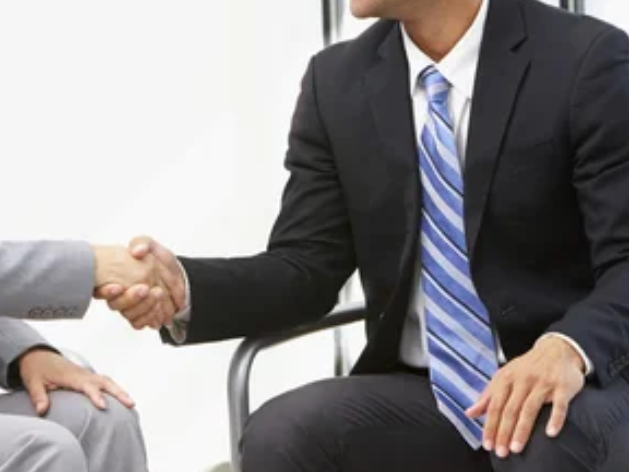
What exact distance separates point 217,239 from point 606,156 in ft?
7.79

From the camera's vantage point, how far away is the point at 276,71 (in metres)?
5.12

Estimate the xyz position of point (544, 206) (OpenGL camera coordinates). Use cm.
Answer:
(36, 5, -292)

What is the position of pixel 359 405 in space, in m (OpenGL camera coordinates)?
(0.07, -0.26, -2.88)

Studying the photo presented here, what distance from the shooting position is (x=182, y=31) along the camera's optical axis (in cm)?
501

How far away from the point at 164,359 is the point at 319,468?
226cm

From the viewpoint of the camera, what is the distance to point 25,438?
8.35 ft

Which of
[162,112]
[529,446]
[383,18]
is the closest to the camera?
[529,446]

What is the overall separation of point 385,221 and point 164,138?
6.74ft

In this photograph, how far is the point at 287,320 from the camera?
3.09 meters

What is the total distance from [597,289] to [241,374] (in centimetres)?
61

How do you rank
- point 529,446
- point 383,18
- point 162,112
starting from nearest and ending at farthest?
point 529,446, point 383,18, point 162,112

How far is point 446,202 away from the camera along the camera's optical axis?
296 cm

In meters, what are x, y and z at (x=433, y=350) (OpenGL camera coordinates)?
(0.19, -0.18, -2.93)

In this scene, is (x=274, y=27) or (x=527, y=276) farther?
(x=274, y=27)

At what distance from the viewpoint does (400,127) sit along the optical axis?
119 inches

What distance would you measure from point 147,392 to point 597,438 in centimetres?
253

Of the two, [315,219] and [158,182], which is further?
[158,182]

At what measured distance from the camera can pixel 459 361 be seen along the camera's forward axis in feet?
9.53

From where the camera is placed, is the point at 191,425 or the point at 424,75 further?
the point at 191,425

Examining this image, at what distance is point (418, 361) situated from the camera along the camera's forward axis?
3.05m

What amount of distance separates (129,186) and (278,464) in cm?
219

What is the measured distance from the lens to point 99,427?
2.75m
